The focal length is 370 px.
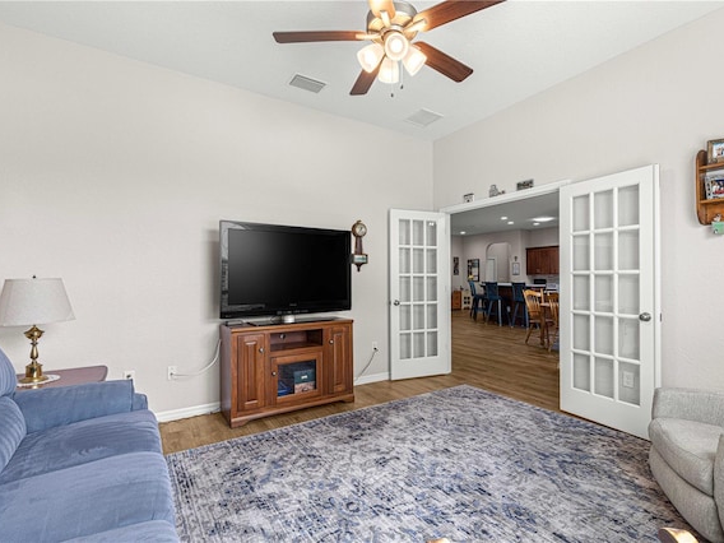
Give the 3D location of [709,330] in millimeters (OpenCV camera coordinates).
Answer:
(2363, 403, 2413)

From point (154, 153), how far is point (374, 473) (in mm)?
2981

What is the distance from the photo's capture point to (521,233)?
11.1 m

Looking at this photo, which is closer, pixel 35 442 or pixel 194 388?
pixel 35 442

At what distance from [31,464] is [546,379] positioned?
4397 millimetres

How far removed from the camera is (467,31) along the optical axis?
2.58 meters

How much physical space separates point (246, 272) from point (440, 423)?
206cm

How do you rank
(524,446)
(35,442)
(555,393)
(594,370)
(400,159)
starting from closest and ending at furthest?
(35,442) < (524,446) < (594,370) < (555,393) < (400,159)

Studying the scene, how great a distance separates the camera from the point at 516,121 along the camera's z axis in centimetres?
370

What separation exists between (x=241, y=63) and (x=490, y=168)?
2.66 m

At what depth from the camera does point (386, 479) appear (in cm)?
213

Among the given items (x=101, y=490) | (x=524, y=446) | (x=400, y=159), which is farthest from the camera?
(x=400, y=159)

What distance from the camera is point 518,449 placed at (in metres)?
2.47

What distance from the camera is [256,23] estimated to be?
257 centimetres

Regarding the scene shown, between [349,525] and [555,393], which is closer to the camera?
[349,525]

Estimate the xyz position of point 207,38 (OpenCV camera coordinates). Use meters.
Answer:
(-1.15, -1.73, 2.75)

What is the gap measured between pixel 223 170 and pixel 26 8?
60.7 inches

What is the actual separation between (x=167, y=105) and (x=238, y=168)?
741 millimetres

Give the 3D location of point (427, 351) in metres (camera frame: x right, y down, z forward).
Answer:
(0.82, 0.99, 4.53)

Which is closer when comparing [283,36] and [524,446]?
[283,36]

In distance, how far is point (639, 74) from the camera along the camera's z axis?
2751 mm

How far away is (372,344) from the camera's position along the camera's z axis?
4216 mm

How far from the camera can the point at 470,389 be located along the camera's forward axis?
3815 mm
